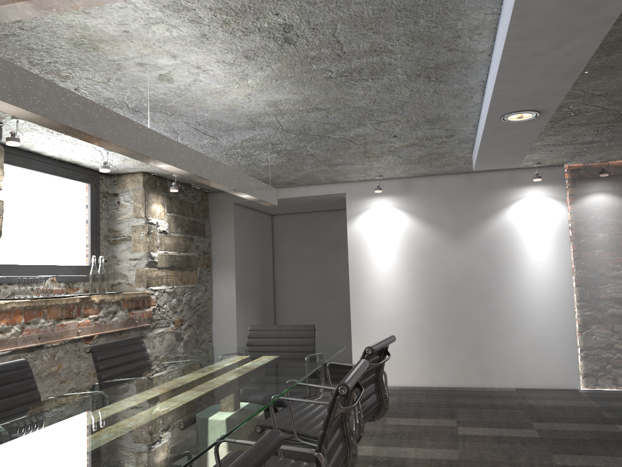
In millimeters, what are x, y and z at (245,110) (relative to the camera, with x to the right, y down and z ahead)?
(-391, -730, 3196)

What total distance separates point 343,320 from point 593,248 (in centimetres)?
343

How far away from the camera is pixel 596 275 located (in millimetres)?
4323

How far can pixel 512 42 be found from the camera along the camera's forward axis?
6.72ft

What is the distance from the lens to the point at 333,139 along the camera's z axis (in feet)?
13.0

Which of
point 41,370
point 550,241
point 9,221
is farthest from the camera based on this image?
point 550,241

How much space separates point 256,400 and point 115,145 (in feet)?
3.40

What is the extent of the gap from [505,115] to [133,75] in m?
1.98

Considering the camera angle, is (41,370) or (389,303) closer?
(41,370)

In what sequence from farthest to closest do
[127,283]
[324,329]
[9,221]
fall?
[324,329] → [127,283] → [9,221]

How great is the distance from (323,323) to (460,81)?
15.7 feet

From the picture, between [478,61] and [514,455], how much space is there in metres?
2.38

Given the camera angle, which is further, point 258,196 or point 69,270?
point 69,270

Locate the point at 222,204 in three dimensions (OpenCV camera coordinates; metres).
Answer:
(-1.01, -0.33, 6.13)

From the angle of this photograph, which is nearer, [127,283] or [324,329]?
[127,283]

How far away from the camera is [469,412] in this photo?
173 inches

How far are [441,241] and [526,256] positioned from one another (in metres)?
0.83

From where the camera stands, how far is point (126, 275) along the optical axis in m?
4.83

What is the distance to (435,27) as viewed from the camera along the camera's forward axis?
2197 mm

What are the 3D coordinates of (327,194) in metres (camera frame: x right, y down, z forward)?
(0.18, -0.42, 5.83)

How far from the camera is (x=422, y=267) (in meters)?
5.53

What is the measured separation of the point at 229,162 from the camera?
15.2ft

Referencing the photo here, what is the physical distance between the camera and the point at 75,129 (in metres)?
1.64
